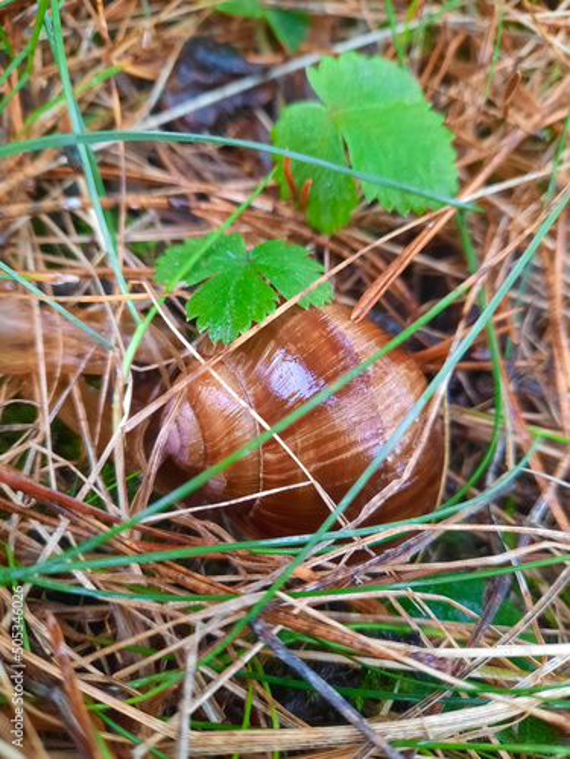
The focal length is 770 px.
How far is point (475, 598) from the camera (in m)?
0.115
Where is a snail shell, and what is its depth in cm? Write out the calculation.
Position in the image: (309, 437)
Edge pixels: (166, 434), (440, 422)
Span in the image = √((440 − 166)² + (434 − 422)²) = 274 px
Real span ≈ 3.9 cm
Depth = focal length × real span ÷ span in the image = 770 × 3.9 ÷ 274 = 11.0 cm
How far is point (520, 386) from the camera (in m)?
0.128
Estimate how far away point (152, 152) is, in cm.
13.6
